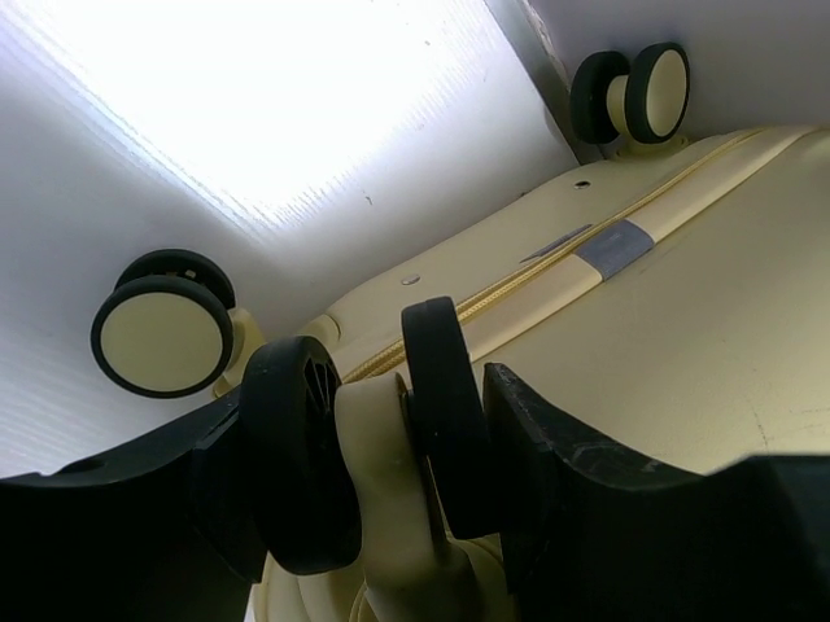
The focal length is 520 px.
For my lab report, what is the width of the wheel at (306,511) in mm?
around 19 mm
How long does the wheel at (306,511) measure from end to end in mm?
around 49 mm
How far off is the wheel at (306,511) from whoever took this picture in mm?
around 99 mm
